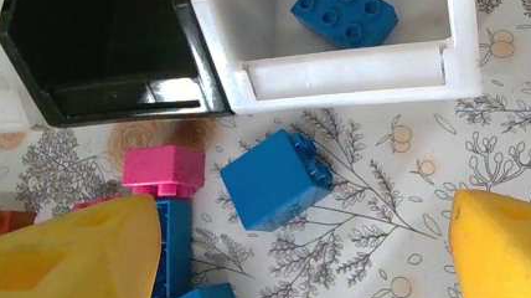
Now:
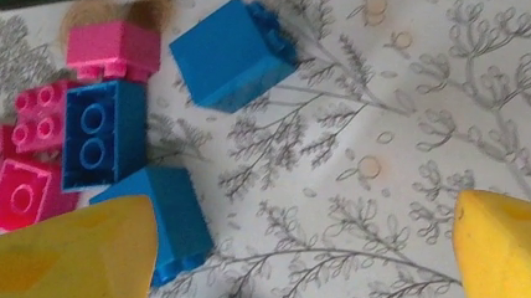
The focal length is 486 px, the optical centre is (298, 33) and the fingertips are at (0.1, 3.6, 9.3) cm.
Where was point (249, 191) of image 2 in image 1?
out of view
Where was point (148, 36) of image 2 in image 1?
[194, 155]
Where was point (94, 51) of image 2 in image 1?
[149, 173]
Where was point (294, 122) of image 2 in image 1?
[330, 241]
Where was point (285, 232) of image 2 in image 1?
out of view
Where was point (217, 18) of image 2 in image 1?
[264, 148]
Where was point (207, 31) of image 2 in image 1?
[255, 160]
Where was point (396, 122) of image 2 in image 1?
[424, 244]
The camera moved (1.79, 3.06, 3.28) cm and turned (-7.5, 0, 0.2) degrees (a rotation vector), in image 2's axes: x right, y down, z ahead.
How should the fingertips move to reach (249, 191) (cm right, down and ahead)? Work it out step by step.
Same point in image 1: out of view, so can't triangulate
Estimated depth: about 21.4 cm
Right of the camera = (x - centre x) * depth / focal length = (249 - 298) * 21.4 / 486 = -2.2 cm
Down from the camera = (y - centre y) * depth / focal length = (191 - 33) * 21.4 / 486 = 7.0 cm
Offset = (right, down, depth) - fingertips = (-2.2, 7.0, 21.4) - (0.1, 3.6, 9.3) = (-2.3, 3.4, 12.1) cm
Between the fingers? no
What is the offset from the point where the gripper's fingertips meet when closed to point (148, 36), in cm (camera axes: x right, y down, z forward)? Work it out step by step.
Same point in image 1: (194, 155)
Lens distortion: small
Corrected for the turn = (194, 155) rotated by (7.5, 0, -0.2) degrees = (197, 90)
Parallax in y = 90 - 36 = 54 px
Pixels from centre = 90 - 33 = 57 px
Depth = (focal length * move down - pixels from centre * move ahead) / parallax = (486 * 3.06 - 57 * 3.28) / 54 = (1487.16 - 186.96) / 54 = 1300.2 / 54 = 24.1 cm
Right of the camera = (x - centre x) * depth / focal length = (148 - 298) * 24.1 / 486 = -7.4 cm
Down from the camera = (y - centre y) * depth / focal length = (36 - 33) * 24.1 / 486 = 0.1 cm
Offset = (right, down, depth) - fingertips = (-7.4, 0.1, 24.1) - (0.1, 3.6, 9.3) = (-7.5, -3.5, 14.8) cm
Between the fingers? no
